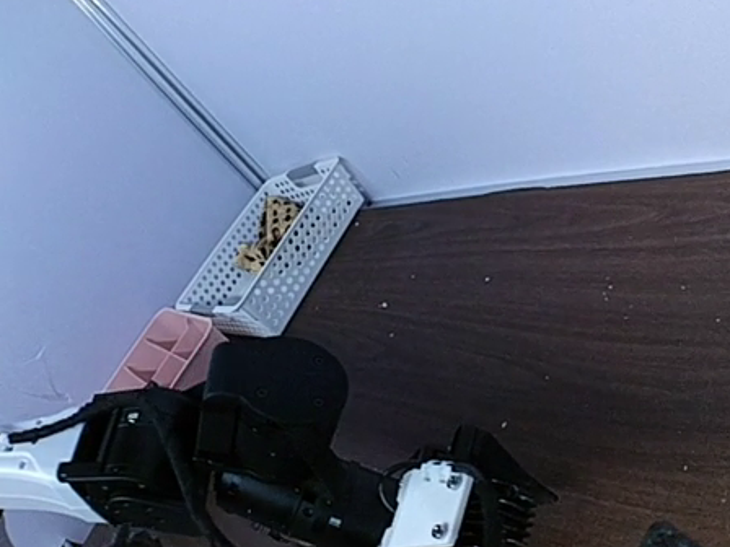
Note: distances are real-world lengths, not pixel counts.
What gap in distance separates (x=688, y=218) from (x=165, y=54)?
31.80 inches

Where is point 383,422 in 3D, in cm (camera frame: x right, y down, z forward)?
(1.8, 14.5, 52.7)

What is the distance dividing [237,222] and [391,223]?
0.30 m

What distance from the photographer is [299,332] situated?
73.2 centimetres

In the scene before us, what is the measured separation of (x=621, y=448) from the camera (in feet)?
1.17

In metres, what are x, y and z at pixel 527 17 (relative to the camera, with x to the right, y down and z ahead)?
(0.152, -0.245, 0.473)

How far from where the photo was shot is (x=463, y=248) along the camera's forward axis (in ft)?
2.07

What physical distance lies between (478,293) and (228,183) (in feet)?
1.94

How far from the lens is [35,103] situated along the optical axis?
745 millimetres

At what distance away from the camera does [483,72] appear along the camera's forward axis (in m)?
0.56

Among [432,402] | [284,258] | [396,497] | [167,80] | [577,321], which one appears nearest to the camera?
[396,497]

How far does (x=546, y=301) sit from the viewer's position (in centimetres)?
49.6

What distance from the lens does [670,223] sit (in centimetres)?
45.7

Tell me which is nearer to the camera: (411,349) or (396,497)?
(396,497)

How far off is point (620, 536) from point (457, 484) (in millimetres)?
160

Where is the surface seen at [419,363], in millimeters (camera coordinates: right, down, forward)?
(55, 91, 552)

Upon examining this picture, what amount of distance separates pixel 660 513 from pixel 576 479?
7.2 centimetres

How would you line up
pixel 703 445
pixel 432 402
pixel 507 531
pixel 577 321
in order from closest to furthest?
pixel 507 531 < pixel 703 445 < pixel 577 321 < pixel 432 402

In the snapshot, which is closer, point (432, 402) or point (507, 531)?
point (507, 531)

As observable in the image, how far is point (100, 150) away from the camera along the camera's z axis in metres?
0.82

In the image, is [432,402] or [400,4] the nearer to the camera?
[432,402]

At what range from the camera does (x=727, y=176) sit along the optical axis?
17.36 inches

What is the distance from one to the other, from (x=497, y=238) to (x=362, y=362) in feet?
0.67
